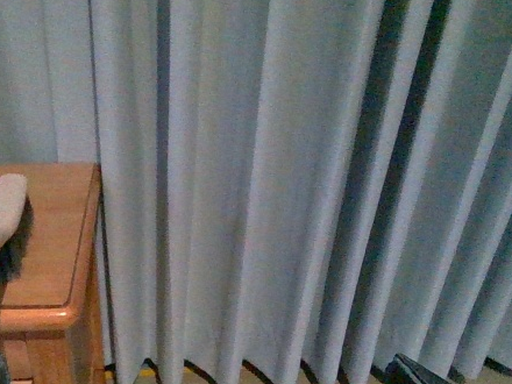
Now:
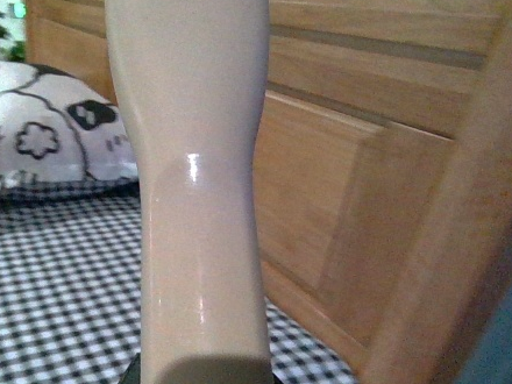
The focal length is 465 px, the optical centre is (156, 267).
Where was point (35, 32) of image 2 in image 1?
out of view
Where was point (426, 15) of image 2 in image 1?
out of view
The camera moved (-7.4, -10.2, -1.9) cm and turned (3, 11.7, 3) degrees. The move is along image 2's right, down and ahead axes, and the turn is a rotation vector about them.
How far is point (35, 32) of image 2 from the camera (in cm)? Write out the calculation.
Match in image 1: out of view, so can't triangulate
Depth by eye ≈ 126.0 cm
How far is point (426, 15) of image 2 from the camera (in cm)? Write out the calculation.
Match in image 1: out of view, so can't triangulate
Depth by eye ≈ 37.3 cm
